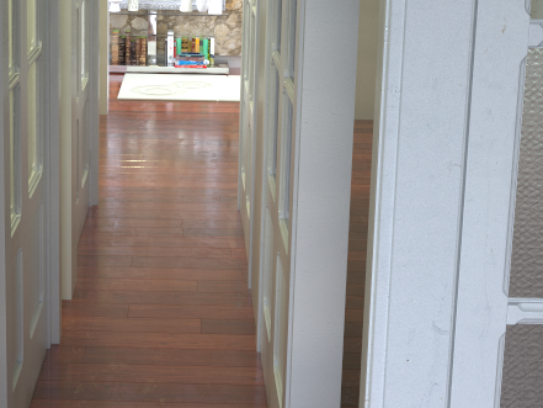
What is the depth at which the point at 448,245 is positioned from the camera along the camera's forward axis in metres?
1.69

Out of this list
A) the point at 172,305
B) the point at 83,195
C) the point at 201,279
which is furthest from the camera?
the point at 83,195

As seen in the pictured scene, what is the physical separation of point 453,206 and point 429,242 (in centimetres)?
7

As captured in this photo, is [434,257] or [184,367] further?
[184,367]

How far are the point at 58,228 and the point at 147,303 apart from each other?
2.32 ft

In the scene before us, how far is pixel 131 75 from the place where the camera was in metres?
9.47

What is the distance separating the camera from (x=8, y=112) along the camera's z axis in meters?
2.86

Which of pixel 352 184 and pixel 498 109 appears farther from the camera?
pixel 352 184

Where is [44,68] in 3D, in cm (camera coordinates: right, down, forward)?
(-82, -49, 388)

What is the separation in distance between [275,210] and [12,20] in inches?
41.9

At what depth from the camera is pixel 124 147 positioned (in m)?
7.18

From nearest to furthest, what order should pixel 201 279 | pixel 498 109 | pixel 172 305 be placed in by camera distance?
pixel 498 109
pixel 172 305
pixel 201 279

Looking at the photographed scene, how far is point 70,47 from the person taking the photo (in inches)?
172

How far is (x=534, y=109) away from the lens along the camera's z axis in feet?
5.44

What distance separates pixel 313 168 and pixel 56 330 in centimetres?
177

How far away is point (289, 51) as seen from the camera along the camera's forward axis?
3.35m

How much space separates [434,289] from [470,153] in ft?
0.70

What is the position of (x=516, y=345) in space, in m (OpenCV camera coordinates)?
(0.38, 0.22, 1.77)

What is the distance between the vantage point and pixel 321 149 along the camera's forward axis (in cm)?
287

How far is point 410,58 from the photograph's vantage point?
1.59 meters

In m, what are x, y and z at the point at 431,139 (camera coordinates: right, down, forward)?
(0.23, -0.10, 1.63)

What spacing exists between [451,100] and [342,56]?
3.97 feet
